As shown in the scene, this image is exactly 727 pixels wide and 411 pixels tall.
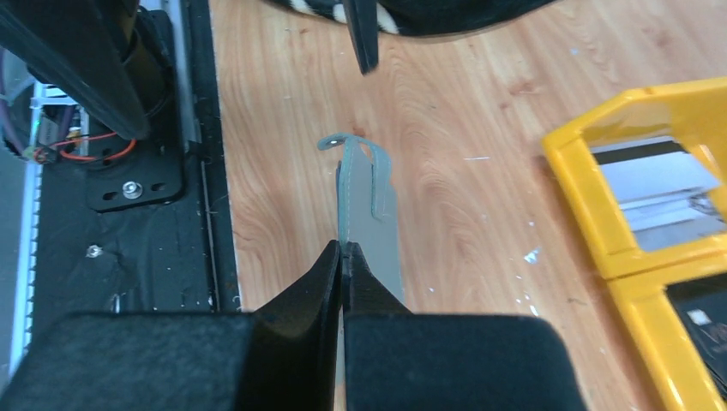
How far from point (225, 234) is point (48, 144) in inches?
6.54

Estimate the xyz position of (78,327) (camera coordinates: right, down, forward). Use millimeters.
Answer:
(-25, 11, 33)

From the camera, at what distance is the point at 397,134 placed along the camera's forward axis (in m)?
0.325

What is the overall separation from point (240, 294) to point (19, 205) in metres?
0.184

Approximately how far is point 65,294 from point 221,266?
105 mm

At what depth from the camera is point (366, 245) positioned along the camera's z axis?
6.68 inches

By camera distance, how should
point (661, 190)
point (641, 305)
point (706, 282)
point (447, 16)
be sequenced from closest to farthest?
point (641, 305) → point (706, 282) → point (661, 190) → point (447, 16)

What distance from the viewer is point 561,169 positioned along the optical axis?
287mm

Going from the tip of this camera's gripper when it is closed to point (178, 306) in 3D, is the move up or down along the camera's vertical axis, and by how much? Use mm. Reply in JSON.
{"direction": "down", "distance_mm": 53}

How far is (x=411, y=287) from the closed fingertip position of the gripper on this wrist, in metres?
0.141

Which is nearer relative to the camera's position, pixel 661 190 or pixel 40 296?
pixel 40 296

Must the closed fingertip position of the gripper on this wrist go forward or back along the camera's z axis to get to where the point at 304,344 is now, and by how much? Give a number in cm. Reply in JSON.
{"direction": "back", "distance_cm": 10.0}

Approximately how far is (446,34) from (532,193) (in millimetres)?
181

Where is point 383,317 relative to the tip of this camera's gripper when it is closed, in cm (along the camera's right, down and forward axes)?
(0.8, -0.9, -11.5)

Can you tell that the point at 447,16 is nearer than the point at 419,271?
No

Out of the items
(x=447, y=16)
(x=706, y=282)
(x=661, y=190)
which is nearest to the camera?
(x=706, y=282)

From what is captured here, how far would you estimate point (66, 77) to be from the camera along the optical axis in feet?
0.353

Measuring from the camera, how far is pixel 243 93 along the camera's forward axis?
1.088 ft

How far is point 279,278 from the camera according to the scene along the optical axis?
0.272 metres

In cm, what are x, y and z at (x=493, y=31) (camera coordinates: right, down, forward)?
(13.8, -17.8, 37.9)

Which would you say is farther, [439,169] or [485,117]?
[485,117]

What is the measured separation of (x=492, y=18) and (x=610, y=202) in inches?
8.62

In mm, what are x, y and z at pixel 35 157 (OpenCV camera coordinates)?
(-256, -37, 288)

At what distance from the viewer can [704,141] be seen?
33.5 centimetres

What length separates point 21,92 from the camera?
1.037 ft

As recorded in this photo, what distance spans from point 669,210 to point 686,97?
91mm

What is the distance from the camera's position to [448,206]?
0.991 feet
